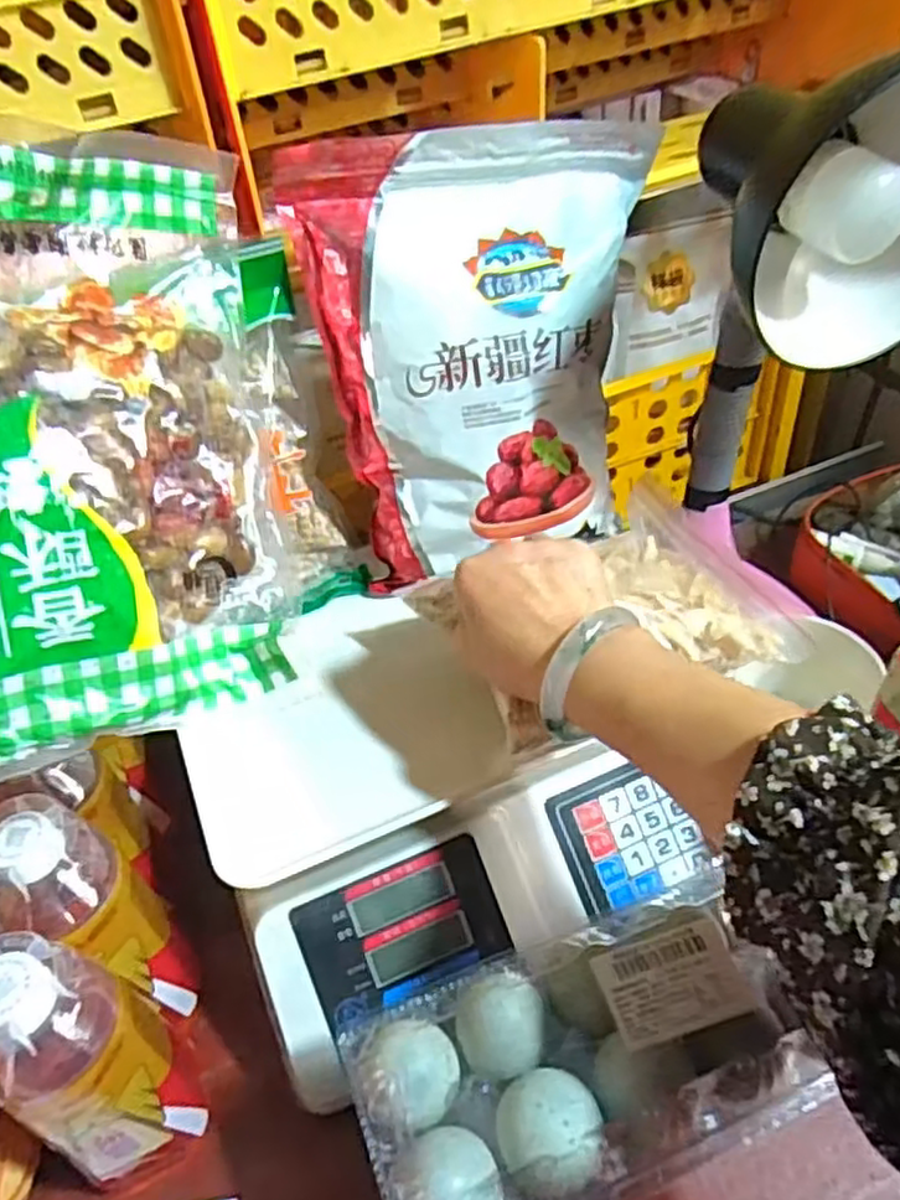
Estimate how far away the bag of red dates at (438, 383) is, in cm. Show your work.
Edges: (438, 129), (438, 576)
True size ≈ 27.9 cm
Size in pixels = 576 − 129 = 447 px
Focal length ≈ 820 px
Depth = focal length × true size / size in pixels = 820 × 27.9 / 447 = 51.2 cm
